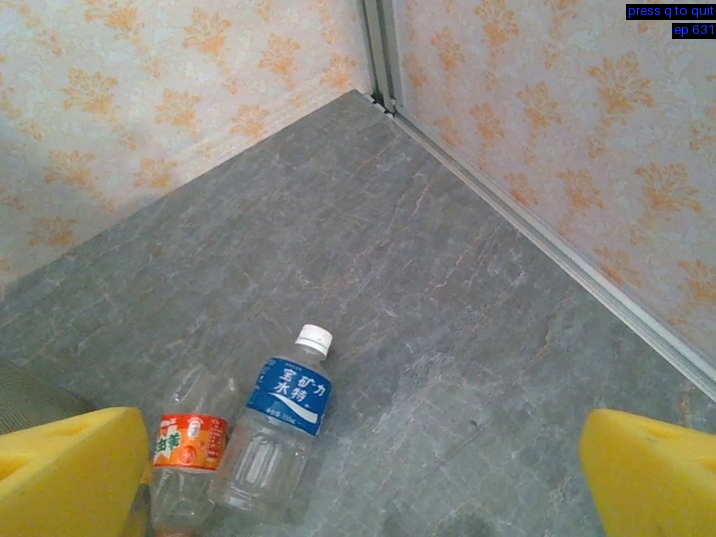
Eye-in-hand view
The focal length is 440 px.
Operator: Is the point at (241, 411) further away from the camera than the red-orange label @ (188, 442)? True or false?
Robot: true
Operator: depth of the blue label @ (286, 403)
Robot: 14.0 inches
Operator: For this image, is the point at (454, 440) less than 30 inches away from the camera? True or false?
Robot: true
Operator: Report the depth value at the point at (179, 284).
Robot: 20.1 inches
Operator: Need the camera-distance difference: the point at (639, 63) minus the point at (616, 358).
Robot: -2.7 inches
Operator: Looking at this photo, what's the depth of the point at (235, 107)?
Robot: 22.4 inches
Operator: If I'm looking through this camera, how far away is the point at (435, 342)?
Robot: 16.7 inches
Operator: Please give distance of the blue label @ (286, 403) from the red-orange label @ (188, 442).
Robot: 3.4 inches
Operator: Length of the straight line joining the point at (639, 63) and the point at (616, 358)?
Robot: 9.6 inches
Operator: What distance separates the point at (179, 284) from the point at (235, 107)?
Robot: 9.5 inches
